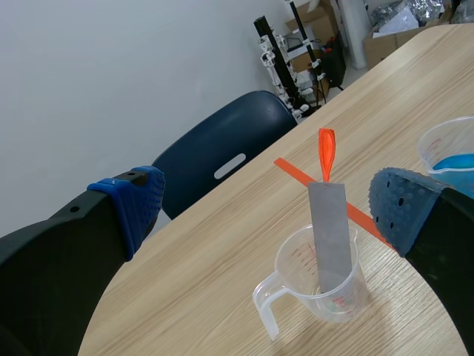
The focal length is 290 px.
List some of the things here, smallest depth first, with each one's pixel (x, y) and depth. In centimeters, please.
clear plastic measuring cup: [295, 273], 35.9 cm
clear plastic measuring cup: [444, 150], 37.7 cm
orange tape strip: [356, 215], 42.9 cm
dark blue chair: [255, 121], 79.0 cm
black tripod: [318, 74], 175.2 cm
cardboard box: [376, 50], 194.4 cm
cardboard box: [302, 62], 206.7 cm
cardboard box: [323, 21], 211.1 cm

